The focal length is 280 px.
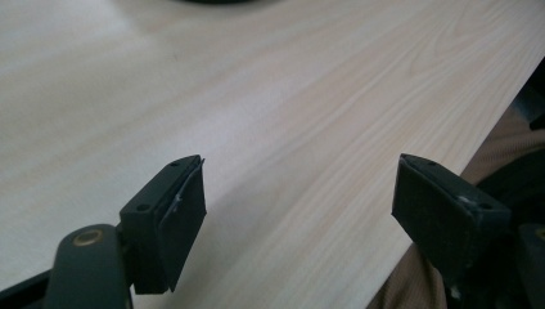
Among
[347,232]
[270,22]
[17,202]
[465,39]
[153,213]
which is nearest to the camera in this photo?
[153,213]

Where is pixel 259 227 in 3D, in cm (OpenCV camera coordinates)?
(-0.7, 3.6, 13.8)

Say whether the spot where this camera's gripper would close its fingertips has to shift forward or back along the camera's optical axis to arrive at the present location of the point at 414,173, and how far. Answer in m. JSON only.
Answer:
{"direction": "back", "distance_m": 0.027}

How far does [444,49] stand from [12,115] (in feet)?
0.957

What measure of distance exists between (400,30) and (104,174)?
235mm

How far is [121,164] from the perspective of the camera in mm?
133

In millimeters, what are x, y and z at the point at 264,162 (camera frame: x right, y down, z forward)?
(-5, 4, 152)

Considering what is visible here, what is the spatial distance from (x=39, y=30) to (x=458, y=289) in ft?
0.700

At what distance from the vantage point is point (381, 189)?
0.164 meters

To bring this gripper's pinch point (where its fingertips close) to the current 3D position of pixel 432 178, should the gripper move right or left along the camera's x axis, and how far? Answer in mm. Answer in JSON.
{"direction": "right", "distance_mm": 37}

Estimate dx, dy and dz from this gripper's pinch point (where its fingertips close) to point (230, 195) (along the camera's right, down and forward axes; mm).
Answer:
(-31, 13, 27)

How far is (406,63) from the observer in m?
0.212

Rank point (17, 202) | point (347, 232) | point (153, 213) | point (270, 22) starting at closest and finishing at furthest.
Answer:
1. point (153, 213)
2. point (17, 202)
3. point (347, 232)
4. point (270, 22)

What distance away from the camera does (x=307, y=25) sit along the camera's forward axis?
0.200 meters

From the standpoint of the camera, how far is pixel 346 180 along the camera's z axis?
16.1cm

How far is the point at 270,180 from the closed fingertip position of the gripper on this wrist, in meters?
0.038

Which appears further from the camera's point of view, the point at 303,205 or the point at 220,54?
the point at 220,54

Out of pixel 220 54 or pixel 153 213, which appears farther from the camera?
pixel 220 54

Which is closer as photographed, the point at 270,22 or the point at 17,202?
the point at 17,202

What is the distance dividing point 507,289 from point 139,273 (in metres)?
0.087

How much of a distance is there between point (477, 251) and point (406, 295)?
169 millimetres

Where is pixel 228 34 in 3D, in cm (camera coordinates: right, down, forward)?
(-2.9, -7.7, 17.9)

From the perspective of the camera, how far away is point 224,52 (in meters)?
0.173

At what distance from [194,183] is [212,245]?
0.174 feet

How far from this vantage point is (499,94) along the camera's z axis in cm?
22.7

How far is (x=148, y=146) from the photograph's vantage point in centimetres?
13.9

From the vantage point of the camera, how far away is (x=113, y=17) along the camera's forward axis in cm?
16.2
